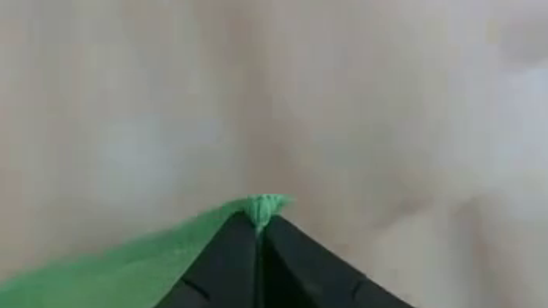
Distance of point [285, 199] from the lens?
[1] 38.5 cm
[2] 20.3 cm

2

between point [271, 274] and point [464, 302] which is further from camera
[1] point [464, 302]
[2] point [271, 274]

1

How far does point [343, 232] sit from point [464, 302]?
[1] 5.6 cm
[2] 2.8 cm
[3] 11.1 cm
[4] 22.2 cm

1

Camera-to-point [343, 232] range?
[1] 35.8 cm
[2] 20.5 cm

2

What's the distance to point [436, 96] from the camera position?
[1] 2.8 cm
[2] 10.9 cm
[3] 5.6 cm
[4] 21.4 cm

4

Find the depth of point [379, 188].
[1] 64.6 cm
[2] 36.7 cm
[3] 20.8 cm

3

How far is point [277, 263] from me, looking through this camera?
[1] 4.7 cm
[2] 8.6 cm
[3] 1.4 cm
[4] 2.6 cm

2

